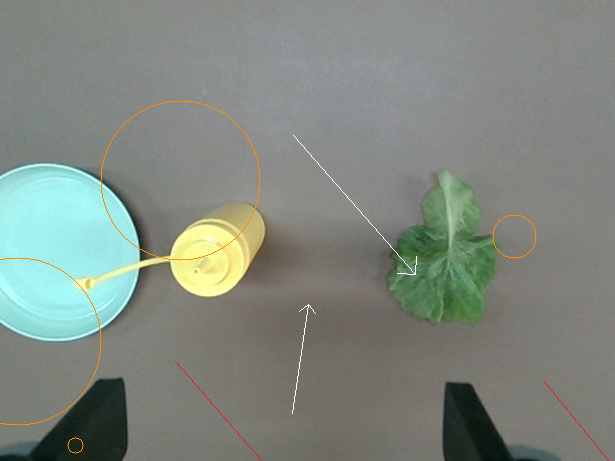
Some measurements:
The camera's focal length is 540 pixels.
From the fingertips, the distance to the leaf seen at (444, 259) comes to forty-five centimetres.
